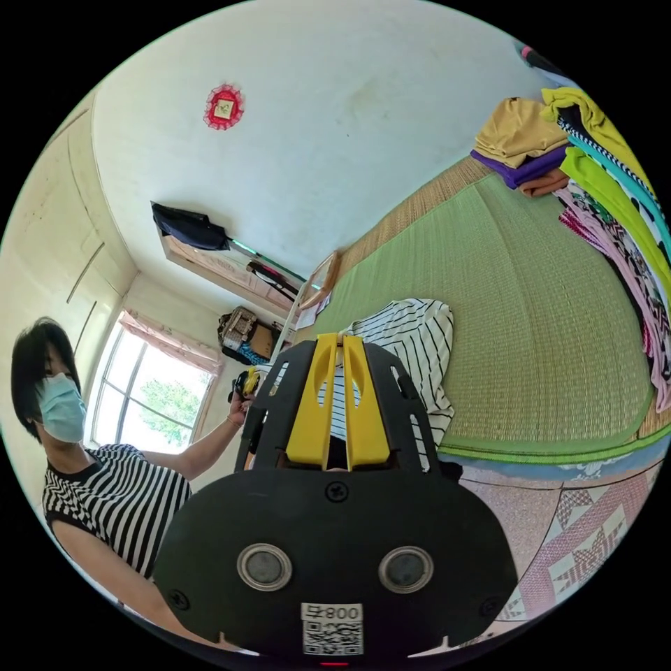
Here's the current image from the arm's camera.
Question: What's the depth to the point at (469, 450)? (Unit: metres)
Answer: Somewhere near 0.251 metres.

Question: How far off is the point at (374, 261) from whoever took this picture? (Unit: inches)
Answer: It's roughly 35.6 inches from the lens.

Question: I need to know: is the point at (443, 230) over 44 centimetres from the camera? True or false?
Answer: True

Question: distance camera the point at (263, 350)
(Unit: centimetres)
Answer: About 309.0 centimetres.

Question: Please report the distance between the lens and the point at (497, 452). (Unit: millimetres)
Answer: 210 millimetres from the camera.

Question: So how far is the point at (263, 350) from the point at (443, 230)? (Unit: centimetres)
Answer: About 305.2 centimetres.

